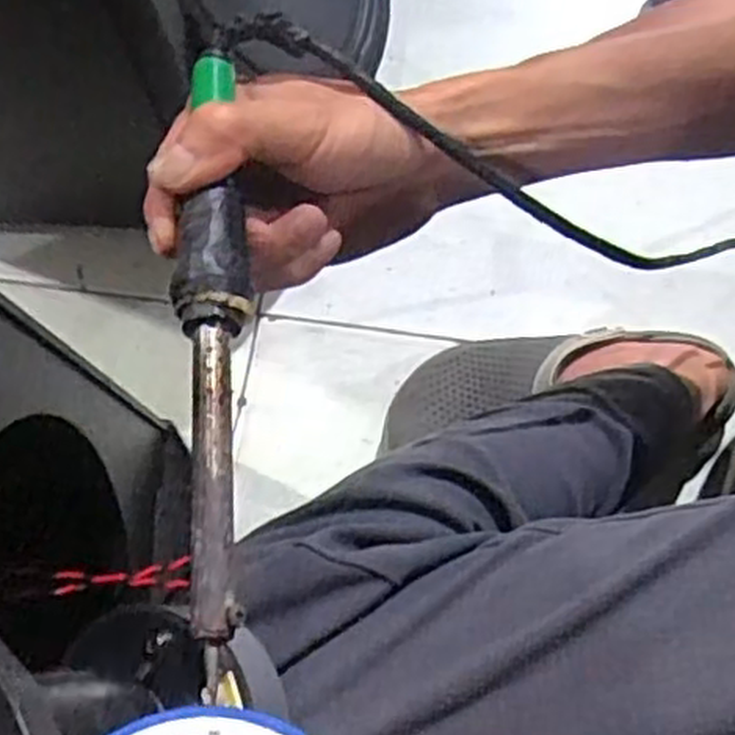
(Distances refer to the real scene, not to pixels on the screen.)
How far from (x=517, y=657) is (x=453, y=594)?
1.26 inches

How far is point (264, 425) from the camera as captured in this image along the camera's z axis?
2.210 feet

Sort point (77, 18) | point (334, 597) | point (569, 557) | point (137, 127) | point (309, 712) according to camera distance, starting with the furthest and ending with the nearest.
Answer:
point (137, 127) → point (77, 18) → point (569, 557) → point (334, 597) → point (309, 712)

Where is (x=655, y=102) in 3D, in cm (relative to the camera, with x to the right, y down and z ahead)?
(12.0, -11.0, 36.9)

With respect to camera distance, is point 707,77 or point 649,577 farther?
point 707,77

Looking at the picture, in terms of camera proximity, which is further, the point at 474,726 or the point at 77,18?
the point at 77,18

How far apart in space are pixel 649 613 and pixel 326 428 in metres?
0.381

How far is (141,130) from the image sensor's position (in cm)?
55.0

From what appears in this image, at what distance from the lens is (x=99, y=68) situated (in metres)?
0.493

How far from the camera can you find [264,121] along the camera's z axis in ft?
0.959

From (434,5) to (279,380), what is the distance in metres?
0.345

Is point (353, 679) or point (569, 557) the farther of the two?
point (569, 557)

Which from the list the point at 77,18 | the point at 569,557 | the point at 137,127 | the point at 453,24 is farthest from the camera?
the point at 453,24

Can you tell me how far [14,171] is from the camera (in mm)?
603

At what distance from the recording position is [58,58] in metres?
0.487

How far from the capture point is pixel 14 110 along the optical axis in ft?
1.758

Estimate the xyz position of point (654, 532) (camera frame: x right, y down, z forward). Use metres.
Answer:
(0.112, 0.064, 0.348)

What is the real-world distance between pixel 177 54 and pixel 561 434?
0.964ft

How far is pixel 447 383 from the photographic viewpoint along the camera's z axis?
0.629m

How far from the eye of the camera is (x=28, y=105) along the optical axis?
0.532 metres

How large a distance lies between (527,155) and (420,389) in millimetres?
284

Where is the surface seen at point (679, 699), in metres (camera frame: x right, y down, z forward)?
(0.105, 0.111, 0.300)

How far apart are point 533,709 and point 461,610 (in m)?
0.040
